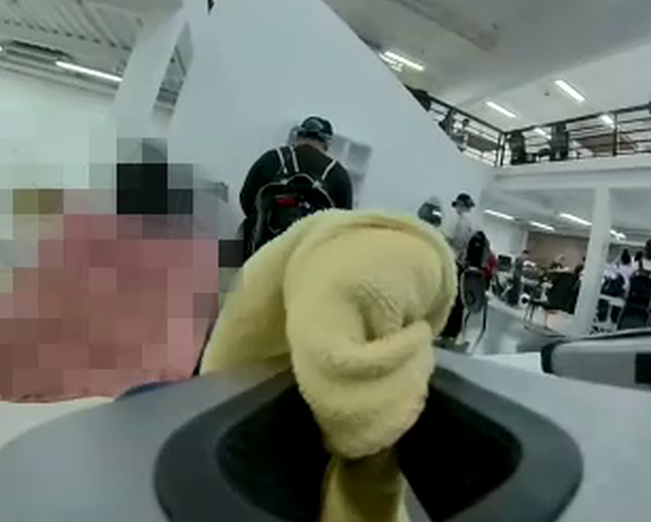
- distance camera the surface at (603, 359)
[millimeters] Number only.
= 165
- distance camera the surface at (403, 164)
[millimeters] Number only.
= 3621
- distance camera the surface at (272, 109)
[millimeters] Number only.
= 3044
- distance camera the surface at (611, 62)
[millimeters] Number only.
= 4376
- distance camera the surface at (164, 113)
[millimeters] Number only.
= 4619
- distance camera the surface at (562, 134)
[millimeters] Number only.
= 5008
